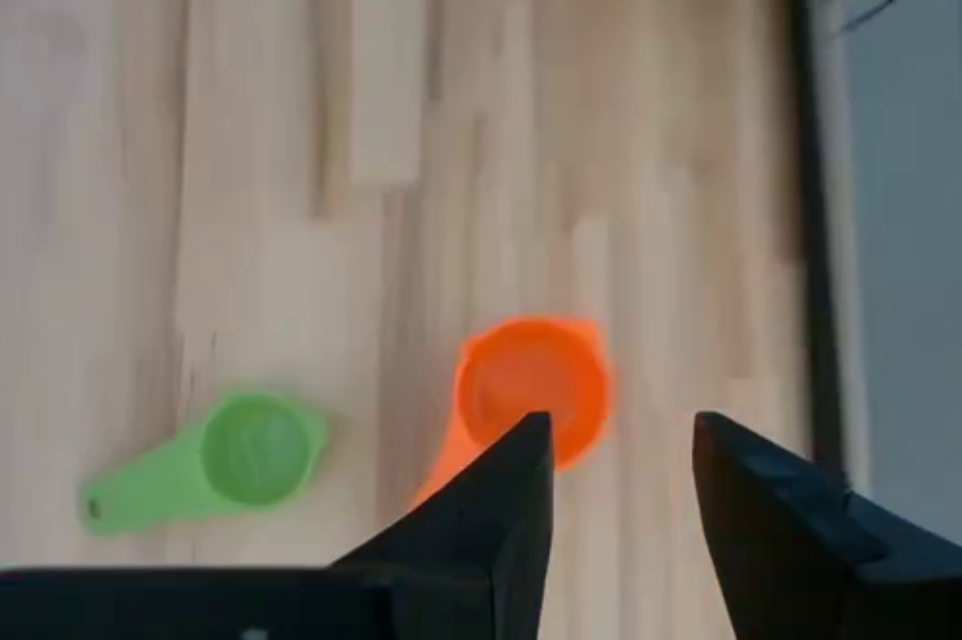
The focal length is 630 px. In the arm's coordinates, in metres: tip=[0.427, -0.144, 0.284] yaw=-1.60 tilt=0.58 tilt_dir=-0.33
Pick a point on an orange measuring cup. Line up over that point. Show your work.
Orange measuring cup: pixel (531, 369)
Spot straight below the gripper: (502, 444)
Error right in the picture ≈ 0.012 m
Error up in the picture ≈ 0.041 m
Picture right, in the arm's axes = (cos(yaw), sin(yaw)) = (cos(-1.60), sin(-1.60)) = (-0.029, -1.000)
Picture up, in the arm's axes = (-sin(yaw), cos(yaw)) = (1.000, -0.029)
Move = error right · picture right + error up · picture up = 0.012 · (-0.029, -1.000) + 0.041 · (1.000, -0.029) = (0.041, -0.013) m
Goal = tip + move = (0.427, -0.144) + (0.041, -0.013) = (0.468, -0.157) m
Distance to move = √(0.041² + (-0.013)²) = 0.043 m
Lined up before the move (within 0.02 m)? 0.043 ≥ 0.02, so no
